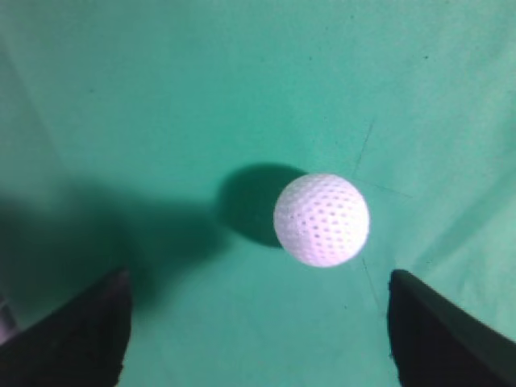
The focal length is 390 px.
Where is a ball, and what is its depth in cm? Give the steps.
Pixel: (321, 213)
Opposite edges: (273, 220), (369, 220)
Size in pixels = 369 - 273 = 96 px
Real size ≈ 3.8 cm
Distance = focal length * real size / size in pixels = 390 * 3.8 / 96 = 15.4 cm
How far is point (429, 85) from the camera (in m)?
0.191
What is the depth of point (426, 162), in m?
0.191
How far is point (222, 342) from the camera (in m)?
0.203
